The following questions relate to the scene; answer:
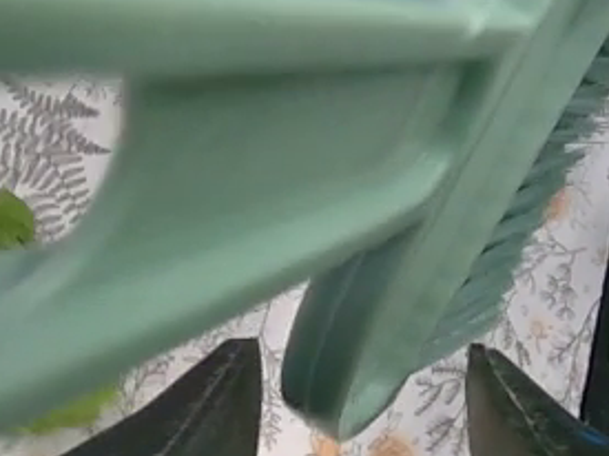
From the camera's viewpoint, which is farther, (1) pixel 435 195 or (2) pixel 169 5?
(1) pixel 435 195

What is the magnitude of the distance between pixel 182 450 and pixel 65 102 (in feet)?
1.085

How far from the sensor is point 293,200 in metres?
0.075

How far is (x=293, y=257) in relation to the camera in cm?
7.5

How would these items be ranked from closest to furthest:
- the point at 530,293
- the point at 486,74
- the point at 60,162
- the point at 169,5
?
the point at 169,5 < the point at 486,74 < the point at 60,162 < the point at 530,293

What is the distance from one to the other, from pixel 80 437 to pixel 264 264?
30.9cm

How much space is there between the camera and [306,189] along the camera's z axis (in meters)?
0.076

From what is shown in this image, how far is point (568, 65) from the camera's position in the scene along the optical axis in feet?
0.348

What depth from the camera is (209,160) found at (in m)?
0.062

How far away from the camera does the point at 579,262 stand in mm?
549

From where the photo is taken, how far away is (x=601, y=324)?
539mm

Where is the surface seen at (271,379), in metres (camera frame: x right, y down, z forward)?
(-0.015, 0.071, 0.408)

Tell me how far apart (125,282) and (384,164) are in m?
0.033

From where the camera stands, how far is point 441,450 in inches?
17.51

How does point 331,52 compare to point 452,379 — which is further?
point 452,379

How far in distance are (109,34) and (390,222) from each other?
1.79 inches

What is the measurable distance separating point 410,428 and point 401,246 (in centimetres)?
35.8

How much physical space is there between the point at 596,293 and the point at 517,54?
49.3cm

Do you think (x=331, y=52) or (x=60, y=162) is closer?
(x=331, y=52)

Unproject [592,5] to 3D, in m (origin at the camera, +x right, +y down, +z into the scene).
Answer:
(0.035, -0.027, 0.105)

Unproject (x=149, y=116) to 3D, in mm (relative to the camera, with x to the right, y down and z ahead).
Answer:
(-10, -7, 56)

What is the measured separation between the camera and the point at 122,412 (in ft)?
1.206

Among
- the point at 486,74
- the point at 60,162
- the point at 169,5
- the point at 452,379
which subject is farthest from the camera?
the point at 452,379
